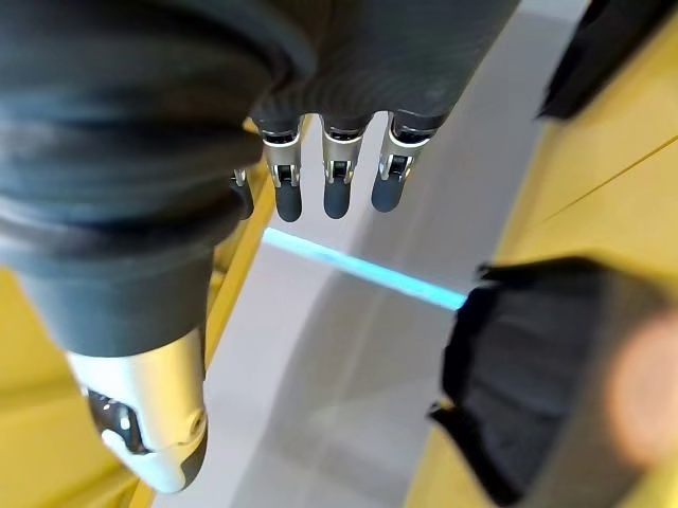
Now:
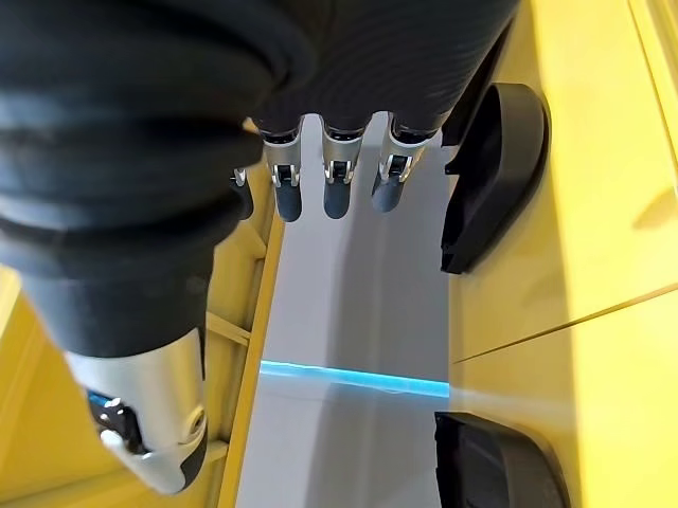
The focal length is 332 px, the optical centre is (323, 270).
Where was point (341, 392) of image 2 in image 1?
[345, 280]
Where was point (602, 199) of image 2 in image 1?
out of view
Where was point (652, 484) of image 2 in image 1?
out of view
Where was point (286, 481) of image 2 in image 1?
[270, 354]
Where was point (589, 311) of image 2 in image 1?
out of view
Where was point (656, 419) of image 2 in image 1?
out of view
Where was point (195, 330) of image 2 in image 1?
on the gripper
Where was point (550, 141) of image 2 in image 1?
out of view
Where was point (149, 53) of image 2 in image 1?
on the gripper
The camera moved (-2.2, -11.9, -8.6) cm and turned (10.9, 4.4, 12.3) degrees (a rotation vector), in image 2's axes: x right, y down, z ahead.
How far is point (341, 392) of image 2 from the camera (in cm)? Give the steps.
Match in image 1: (345, 280)
Lens distortion: small
With the camera's turn undone = (345, 280) rotated by (-10.9, -4.4, -12.3) degrees = (328, 341)
Parallax in y = 341 - 392 = -51 px
Pixels from centre = 341 - 270 = 71 px
Depth = (focal length * move down - pixels from centre * move ahead) / parallax = (332 * (-11.9) - 71 * (-8.6)) / (-51) = (-3950.8 - (-610.6)) / (-51) = -3340.2 / (-51) = 65.5 cm
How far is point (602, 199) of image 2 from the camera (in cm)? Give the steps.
Match in image 1: out of view, so can't triangulate
Depth: about 19.9 cm
